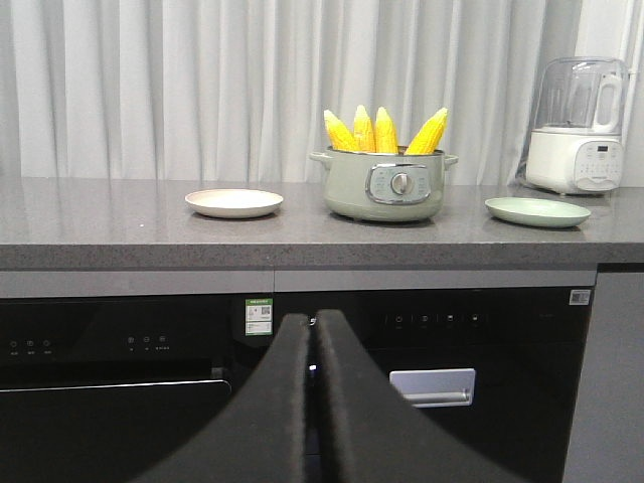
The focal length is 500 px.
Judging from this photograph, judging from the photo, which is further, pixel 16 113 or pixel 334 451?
pixel 16 113

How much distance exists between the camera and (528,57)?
1.45m

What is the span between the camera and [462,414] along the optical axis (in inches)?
37.37

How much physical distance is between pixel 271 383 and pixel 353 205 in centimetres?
85.7

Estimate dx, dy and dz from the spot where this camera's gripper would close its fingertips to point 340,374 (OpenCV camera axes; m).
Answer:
(0.005, -0.003, -0.033)

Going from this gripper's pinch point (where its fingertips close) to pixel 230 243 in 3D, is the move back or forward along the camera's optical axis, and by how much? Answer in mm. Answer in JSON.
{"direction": "forward", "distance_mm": 682}

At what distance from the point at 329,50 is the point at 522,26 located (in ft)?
1.85

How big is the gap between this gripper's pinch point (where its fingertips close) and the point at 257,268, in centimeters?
70.7

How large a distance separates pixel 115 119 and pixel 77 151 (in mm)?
131

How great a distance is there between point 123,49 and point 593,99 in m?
1.25

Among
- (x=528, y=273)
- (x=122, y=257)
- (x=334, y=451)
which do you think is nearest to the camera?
(x=334, y=451)

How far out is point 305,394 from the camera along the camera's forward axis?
0.280 ft

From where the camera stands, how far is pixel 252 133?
55.45 inches

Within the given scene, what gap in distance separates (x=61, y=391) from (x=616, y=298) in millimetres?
976

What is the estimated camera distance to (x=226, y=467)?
6.1 cm

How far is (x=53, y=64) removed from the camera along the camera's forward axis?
1310mm

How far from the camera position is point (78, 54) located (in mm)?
1295

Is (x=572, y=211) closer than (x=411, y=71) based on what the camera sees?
Yes

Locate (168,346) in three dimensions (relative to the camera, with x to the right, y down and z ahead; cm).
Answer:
(-23.4, 21.0, 83.3)

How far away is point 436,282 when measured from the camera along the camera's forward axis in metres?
0.87

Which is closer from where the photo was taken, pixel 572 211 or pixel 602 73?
pixel 572 211

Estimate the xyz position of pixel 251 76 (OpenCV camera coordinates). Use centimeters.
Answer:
(-16.1, -39.3, 137.3)

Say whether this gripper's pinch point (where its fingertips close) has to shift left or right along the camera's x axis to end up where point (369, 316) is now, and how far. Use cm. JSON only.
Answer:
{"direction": "right", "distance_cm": 10.5}

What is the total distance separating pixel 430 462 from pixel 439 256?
32.12 inches

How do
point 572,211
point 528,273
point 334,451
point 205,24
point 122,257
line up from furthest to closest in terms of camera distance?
point 205,24
point 572,211
point 528,273
point 122,257
point 334,451

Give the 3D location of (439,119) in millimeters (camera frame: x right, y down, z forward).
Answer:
(264, -206, 1020)

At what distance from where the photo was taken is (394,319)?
0.88 meters
